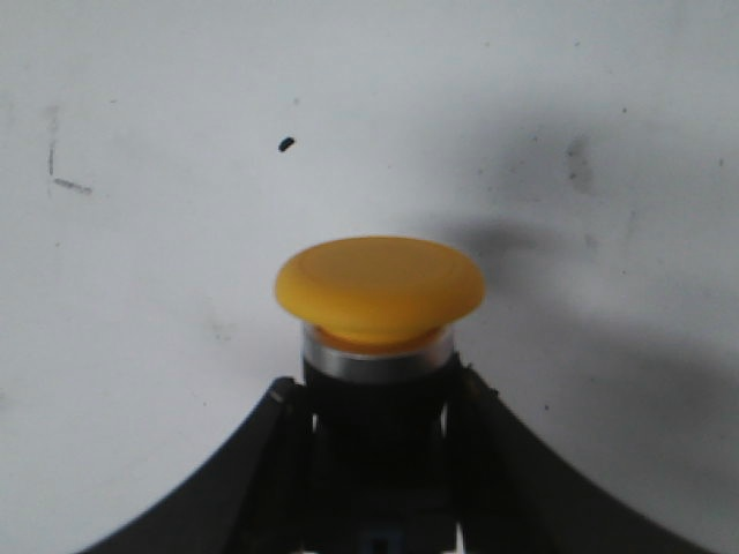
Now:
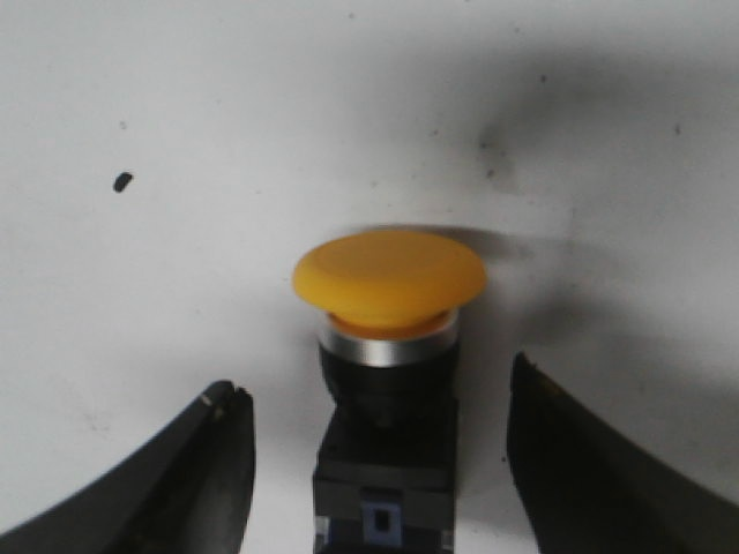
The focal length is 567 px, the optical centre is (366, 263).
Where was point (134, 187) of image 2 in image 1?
[293, 150]
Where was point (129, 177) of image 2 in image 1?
[292, 141]
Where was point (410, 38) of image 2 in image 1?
[527, 67]
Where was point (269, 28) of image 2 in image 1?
[421, 46]
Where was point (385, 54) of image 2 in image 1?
[506, 77]
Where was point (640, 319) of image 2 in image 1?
[674, 305]
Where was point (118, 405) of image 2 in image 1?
[242, 321]
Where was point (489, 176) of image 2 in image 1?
[571, 177]
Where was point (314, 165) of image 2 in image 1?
[436, 152]
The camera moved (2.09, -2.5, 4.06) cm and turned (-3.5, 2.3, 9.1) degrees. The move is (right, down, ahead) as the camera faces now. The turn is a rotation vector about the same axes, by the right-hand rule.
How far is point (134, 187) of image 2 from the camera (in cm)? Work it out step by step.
Match in image 1: (293, 150)
Lens distortion: small
With the camera's turn undone = (293, 150) rotated by (3.5, -2.3, -9.1) degrees = (249, 128)
Disparity in x = 249 - 134 = 115 px
Pixels from centre = 249 - 366 = -117 px
Depth = (focal length * move right - pixels from centre * move ahead) / disparity = (567 * 2.09 - (-117) * 4.06) / 115 = (1185.03 - (-475.02)) / 115 = 1660.05 / 115 = 14.4 cm
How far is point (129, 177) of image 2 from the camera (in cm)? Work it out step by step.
Match in image 1: (292, 141)
Lens distortion: small
With the camera's turn undone = (292, 141) rotated by (3.5, -2.3, -9.1) degrees = (246, 119)
Disparity in x = 246 - 129 = 117 px
Pixels from centre = 246 - 366 = -120 px
Depth = (focal length * move right - pixels from centre * move ahead) / disparity = (567 * 2.09 - (-120) * 4.06) / 117 = (1185.03 - (-487.2)) / 117 = 1672.23 / 117 = 14.3 cm
